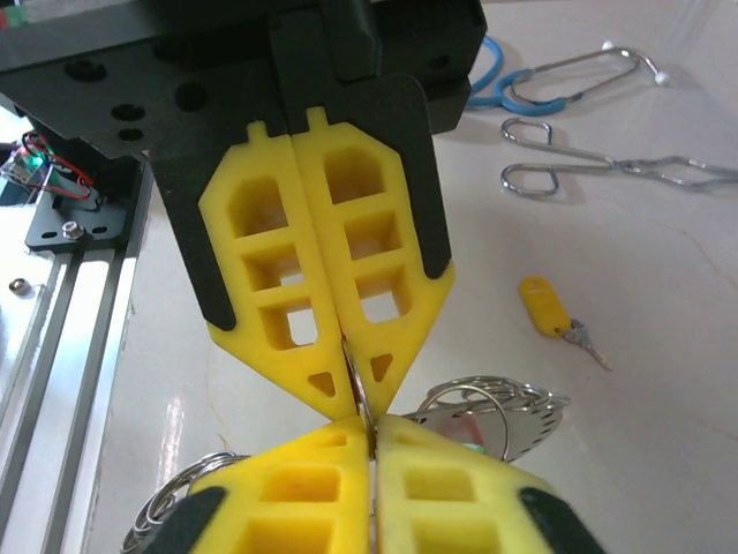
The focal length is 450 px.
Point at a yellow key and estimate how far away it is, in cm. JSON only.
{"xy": [549, 316], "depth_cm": 29.0}
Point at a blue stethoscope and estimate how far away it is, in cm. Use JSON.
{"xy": [542, 109], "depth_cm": 42.6}
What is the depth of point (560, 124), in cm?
42.2
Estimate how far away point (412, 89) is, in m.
0.084
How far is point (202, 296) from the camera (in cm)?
8.8
